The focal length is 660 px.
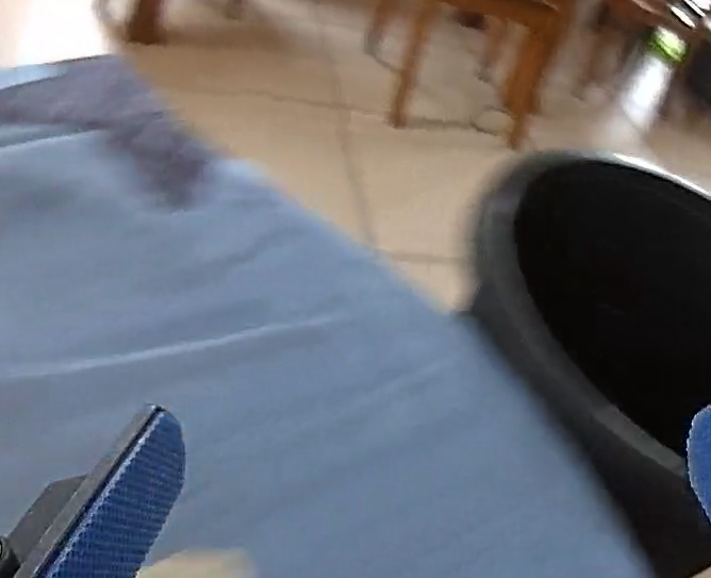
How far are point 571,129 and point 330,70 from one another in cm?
83.1

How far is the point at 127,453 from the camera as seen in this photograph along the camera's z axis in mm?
96

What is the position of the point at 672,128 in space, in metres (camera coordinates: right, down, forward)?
(1.280, -0.646, 2.407)

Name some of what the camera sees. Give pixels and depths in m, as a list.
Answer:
- black bin (682, 335): 0.432 m
- blue cloth (214, 335): 0.232 m

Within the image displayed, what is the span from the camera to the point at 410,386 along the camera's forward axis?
236 mm

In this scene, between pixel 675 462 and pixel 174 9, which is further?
pixel 174 9

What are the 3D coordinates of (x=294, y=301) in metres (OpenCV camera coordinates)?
(-0.023, 0.005, 0.251)

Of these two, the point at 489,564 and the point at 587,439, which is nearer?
the point at 489,564

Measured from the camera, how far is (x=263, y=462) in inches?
8.01

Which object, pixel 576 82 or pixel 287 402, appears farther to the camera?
pixel 576 82

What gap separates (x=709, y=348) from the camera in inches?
16.55

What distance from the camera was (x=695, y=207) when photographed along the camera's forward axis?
403 millimetres

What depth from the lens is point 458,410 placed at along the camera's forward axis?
235 mm

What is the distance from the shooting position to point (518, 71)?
6.321 ft

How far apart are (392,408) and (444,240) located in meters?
1.283

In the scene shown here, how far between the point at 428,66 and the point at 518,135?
1.542 feet

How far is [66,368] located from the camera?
0.207 m

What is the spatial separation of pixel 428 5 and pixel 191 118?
0.672 m
